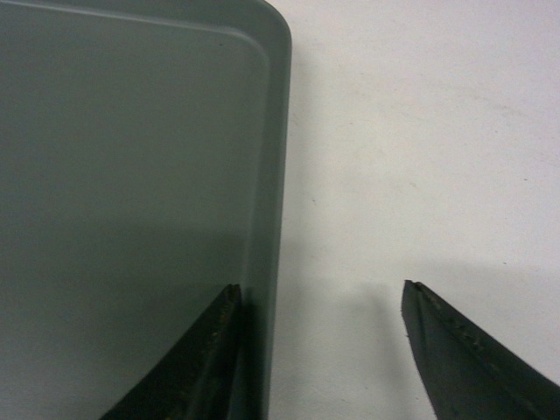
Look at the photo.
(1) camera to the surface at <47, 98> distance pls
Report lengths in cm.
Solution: I'd say 13.1 centimetres.
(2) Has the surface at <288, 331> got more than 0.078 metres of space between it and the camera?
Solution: yep
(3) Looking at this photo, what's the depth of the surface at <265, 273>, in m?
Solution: The depth is 0.105 metres.
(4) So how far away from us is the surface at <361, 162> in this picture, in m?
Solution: It's roughly 0.140 metres from the lens.
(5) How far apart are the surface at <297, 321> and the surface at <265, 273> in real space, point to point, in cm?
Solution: It comes to 2.1 centimetres.
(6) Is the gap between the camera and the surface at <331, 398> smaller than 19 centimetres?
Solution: yep
